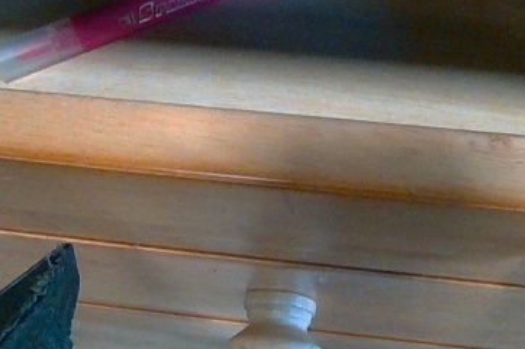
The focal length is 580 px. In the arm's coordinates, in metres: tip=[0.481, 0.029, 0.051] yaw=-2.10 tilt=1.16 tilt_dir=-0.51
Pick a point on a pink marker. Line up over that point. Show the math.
Pink marker: at (138, 12)
Going straight down, the gripper lands at: (301, 258)
Error right in the image ≈ -0.059 m
Error up in the image ≈ 0.133 m
Image right, in the arm's axes = (cos(yaw), sin(yaw)) = (cos(-2.10), sin(-2.10)) = (-0.505, -0.863)
Image up, in the arm's axes = (-sin(yaw), cos(yaw)) = (0.863, -0.505)
Move = error right × image right + error up × image up = -0.059 × (-0.505, -0.863) + 0.133 × (0.863, -0.505) = (0.145, -0.016) m
Target = tip + move = (0.481, 0.029) + (0.145, -0.016) = (0.626, 0.013) m
Distance to move = √(0.145² + (-0.016)²) = 0.146 m
Lined up already (within 0.02 m)? 0.146 ≥ 0.02, so no
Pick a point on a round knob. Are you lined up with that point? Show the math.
Round knob: at (279, 332)
Going straight down, the gripper lands at: (301, 258)
Error right in the image ≈ -0.004 m
Error up in the image ≈ -0.003 m
Image right, in the arm's axes = (cos(yaw), sin(yaw)) = (cos(-2.10), sin(-2.10)) = (-0.505, -0.863)
Image up, in the arm's axes = (-sin(yaw), cos(yaw)) = (0.863, -0.505)
Move = error right × image right + error up × image up = -0.004 × (-0.505, -0.863) + (-0.003) × (0.863, -0.505) = (-0.001, 0.005) m
Target = tip + move = (0.481, 0.029) + (-0.001, 0.005) = (0.480, 0.034) m
Distance to move = √((-0.001)² + 0.005²) = 0.005 m
Lined up (within 0.02 m)? 0.005 < 0.02, so yes
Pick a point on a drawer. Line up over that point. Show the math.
Drawer: at (255, 152)
Going straight down, the gripper lands at: (301, 258)
Error right in the image ≈ -0.007 m
Error up in the image ≈ 0.008 m
Image right, in the arm's axes = (cos(yaw), sin(yaw)) = (cos(-2.10), sin(-2.10)) = (-0.505, -0.863)
Image up, in the arm's axes = (-sin(yaw), cos(yaw)) = (0.863, -0.505)
Move = error right × image right + error up × image up = -0.007 × (-0.505, -0.863) + 0.008 × (0.863, -0.505) = (0.010, 0.002) m
Target = tip + move = (0.481, 0.029) + (0.010, 0.002) = (0.491, 0.031) m
Distance to move = √(0.010² + 0.002²) = 0.010 m
Lined up already (within 0.02 m)? 0.010 < 0.02, so yes
